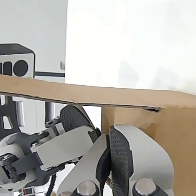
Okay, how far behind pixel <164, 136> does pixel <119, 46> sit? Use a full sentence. Pixel <119, 46> sits deeper in the scene than pixel <164, 136>, by 205 millimeters.
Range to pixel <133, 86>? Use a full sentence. From the viewpoint of this photo, pixel <133, 86> is 275 millimeters away.
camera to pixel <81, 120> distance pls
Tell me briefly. The camera sees pixel <81, 120> at a depth of 160 millimeters.
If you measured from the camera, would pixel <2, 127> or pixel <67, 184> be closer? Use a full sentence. Measured from the camera, the closer of pixel <2, 127> and pixel <67, 184> is pixel <67, 184>.
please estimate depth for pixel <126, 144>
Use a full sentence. As far as I can tell, pixel <126, 144> is 98 millimeters from the camera.
